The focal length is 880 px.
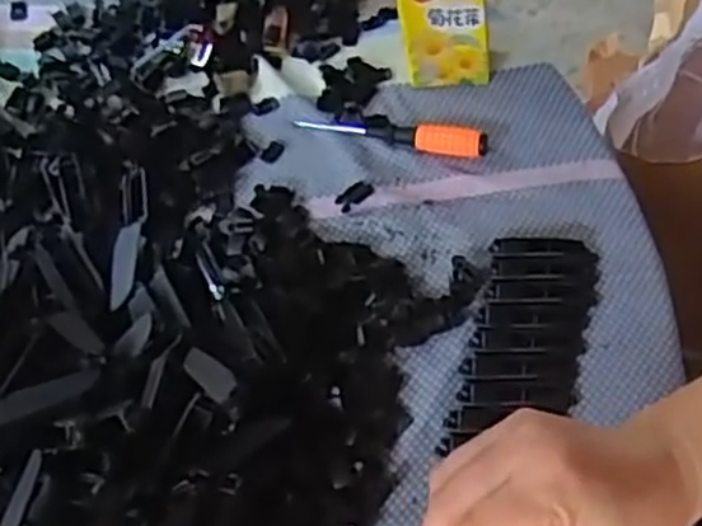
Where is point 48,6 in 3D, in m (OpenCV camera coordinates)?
(-0.274, -0.238, 0.851)

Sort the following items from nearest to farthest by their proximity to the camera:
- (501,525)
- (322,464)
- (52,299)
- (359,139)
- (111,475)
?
(501,525) < (111,475) < (322,464) < (52,299) < (359,139)

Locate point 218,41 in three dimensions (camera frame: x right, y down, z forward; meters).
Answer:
(-0.111, -0.191, 0.772)

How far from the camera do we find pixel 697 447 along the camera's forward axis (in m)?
0.360

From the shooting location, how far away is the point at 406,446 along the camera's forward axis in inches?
22.47

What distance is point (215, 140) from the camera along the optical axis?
2.349 feet

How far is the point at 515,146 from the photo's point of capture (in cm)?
68.6

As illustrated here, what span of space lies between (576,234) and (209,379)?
28.1 cm

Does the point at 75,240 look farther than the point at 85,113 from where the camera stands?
No

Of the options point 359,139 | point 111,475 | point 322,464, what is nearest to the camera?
point 111,475

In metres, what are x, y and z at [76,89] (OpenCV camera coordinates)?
(-0.226, -0.147, 0.774)

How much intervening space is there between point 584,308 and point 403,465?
164mm

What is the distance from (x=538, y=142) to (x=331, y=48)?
20.5 cm

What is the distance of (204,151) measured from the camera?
0.714m

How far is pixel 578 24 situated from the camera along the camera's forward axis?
189.8cm

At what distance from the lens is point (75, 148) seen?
2.433 ft

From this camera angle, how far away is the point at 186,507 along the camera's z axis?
0.498 meters

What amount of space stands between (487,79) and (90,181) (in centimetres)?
32.6

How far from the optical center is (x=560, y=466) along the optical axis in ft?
1.061

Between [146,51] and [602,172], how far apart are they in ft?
1.336

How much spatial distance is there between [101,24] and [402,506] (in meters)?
0.521

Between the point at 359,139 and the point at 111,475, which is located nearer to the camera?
the point at 111,475

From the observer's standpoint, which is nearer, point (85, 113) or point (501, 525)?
point (501, 525)
